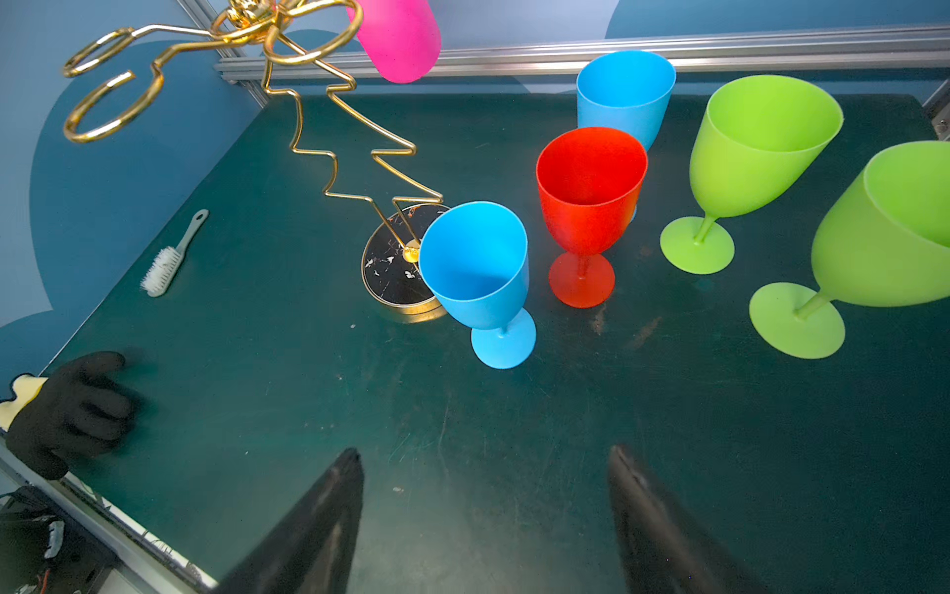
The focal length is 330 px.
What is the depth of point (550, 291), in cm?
39.9
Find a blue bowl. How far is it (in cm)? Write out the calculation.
Location: (625, 83)
Edge pixels: (578, 77), (666, 106)
Size in pixels = √((666 − 578)² + (106 − 77)²) = 93 px
Physical size ≈ 8.7 cm
Depth = focal length × physical size ÷ size in pixels = 330 × 8.7 ÷ 93 = 30.9 cm
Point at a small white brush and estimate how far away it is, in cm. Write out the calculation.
Location: (160, 275)
Edge pixels: (148, 294), (198, 211)
Size in pixels = √((198 − 148)² + (294 − 211)²) = 97 px
Physical size ≈ 16.5 cm
Depth = focal length × physical size ÷ size in pixels = 330 × 16.5 ÷ 97 = 56.1 cm
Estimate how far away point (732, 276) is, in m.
0.360
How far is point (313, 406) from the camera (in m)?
0.396
